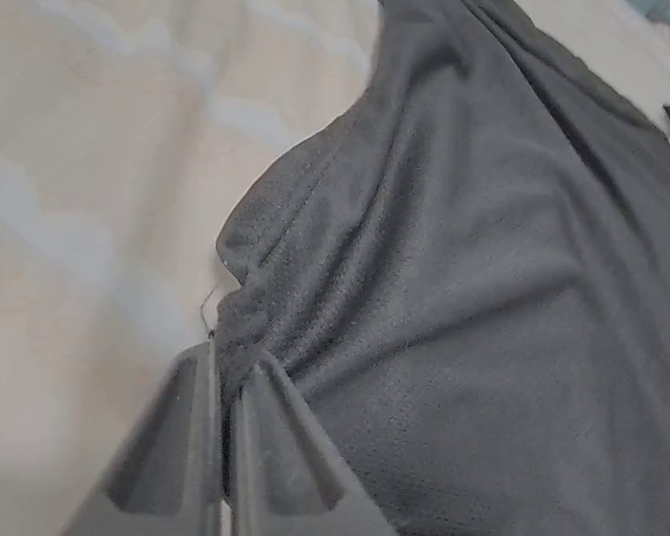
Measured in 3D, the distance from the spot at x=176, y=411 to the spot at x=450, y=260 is 102 mm.
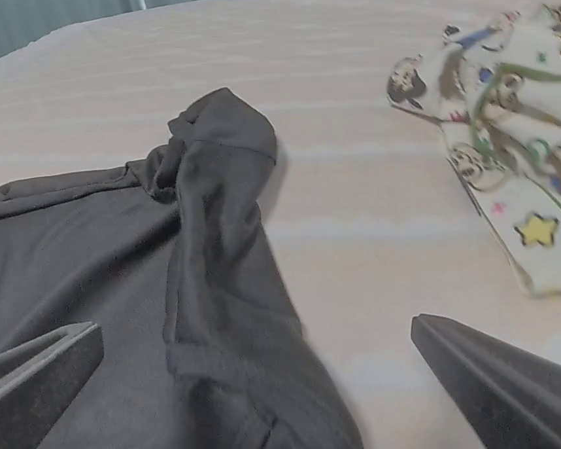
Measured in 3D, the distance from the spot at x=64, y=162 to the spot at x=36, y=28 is 1849 mm.
